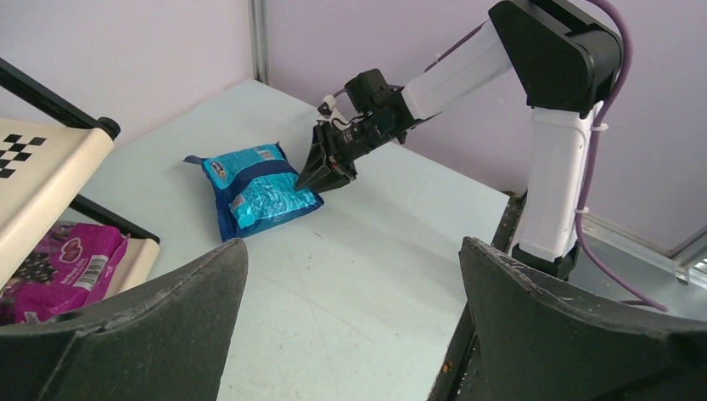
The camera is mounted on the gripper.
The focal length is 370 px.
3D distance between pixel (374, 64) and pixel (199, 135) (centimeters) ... 40.4
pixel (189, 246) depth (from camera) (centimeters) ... 58.4
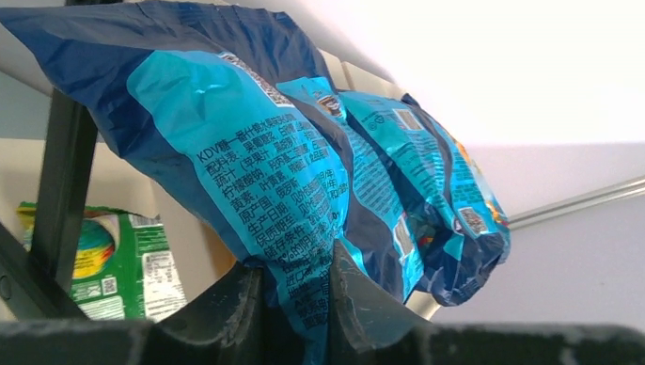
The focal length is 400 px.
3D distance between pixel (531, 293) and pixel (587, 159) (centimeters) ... 34.1
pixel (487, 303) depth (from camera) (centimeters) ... 102.7
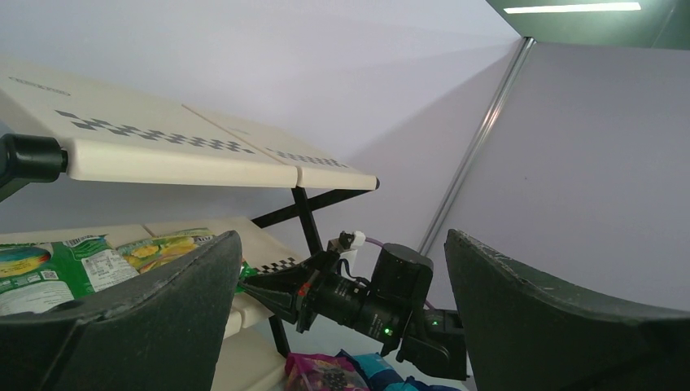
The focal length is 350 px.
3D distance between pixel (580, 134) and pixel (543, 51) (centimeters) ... 30.2
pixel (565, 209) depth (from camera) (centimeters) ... 86.8
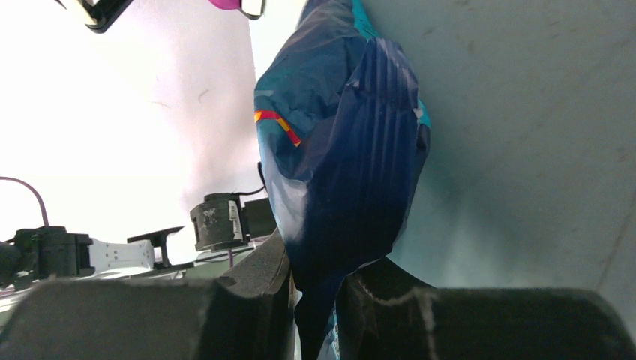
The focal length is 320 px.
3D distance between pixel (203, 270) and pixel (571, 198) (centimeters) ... 73.1
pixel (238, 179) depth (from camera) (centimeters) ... 83.6
